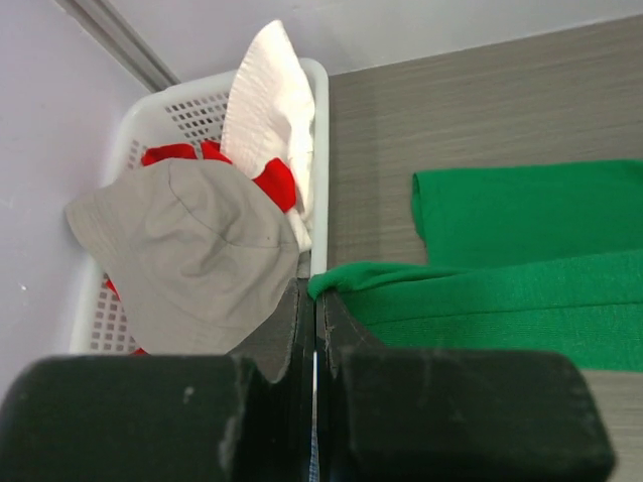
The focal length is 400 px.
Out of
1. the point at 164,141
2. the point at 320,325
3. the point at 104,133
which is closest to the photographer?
the point at 320,325

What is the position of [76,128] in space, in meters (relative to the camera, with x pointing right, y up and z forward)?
(-0.261, 0.120, 0.418)

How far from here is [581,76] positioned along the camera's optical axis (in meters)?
0.427

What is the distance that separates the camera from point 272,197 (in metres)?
0.395

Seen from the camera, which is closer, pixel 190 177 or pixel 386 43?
pixel 190 177

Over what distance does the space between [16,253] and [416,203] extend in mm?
390

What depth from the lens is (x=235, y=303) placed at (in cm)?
35.4

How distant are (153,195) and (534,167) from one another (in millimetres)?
379

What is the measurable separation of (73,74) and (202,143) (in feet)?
0.483

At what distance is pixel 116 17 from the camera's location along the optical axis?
1.461 feet

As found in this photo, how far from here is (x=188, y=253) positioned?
34.9 cm

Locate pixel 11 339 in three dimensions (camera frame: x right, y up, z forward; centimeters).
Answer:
(-27.2, -8.6, 34.3)

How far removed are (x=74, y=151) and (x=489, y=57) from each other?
0.481 m

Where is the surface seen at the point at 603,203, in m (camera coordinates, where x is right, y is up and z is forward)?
(0.262, 0.035, 0.364)

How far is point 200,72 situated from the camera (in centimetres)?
53.4

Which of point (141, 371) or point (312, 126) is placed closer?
point (141, 371)

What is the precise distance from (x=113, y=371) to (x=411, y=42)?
0.527 meters

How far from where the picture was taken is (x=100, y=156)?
44.6 cm

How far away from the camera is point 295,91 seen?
0.389 m

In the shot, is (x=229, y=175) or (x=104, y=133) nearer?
(x=229, y=175)

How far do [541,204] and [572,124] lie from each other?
10.6cm

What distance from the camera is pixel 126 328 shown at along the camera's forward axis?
431mm

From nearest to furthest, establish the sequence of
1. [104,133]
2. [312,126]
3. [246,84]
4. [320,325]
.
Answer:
[320,325]
[312,126]
[246,84]
[104,133]
